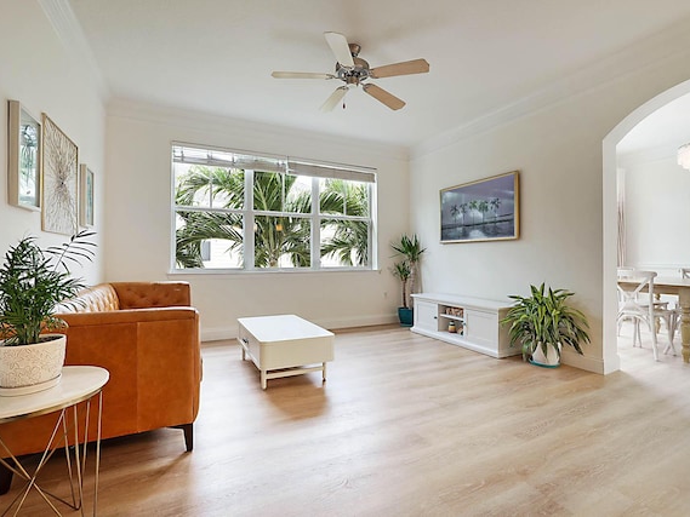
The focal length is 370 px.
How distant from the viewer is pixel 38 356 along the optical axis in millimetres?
1355

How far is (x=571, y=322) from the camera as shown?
11.1 ft

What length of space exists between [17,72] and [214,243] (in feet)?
9.72

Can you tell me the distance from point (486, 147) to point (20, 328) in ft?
14.9

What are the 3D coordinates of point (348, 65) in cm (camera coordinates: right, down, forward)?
(3, -147, 281)

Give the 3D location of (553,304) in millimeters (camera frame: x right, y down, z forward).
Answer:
(1978, 436, 3400)

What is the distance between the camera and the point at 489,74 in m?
3.37

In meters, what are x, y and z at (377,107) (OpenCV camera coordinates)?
(0.38, -1.73, 4.20)

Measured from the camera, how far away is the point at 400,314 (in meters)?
5.59

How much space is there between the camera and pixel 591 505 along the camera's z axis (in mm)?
1512

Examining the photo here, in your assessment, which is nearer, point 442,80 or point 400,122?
point 442,80

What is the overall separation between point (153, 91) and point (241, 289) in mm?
2431

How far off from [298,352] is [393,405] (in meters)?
0.88

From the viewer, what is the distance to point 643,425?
2.20 meters

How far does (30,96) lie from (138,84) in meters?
1.85

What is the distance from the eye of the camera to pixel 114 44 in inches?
119

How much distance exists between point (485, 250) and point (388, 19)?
288 cm

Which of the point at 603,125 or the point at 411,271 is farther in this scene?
the point at 411,271

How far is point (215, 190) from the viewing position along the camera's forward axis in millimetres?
4860

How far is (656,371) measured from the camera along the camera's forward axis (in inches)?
125

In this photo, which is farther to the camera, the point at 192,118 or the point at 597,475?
the point at 192,118

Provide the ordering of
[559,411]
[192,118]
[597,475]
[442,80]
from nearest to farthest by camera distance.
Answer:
[597,475]
[559,411]
[442,80]
[192,118]

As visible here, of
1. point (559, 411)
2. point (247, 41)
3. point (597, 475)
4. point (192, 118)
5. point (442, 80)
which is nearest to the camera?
point (597, 475)
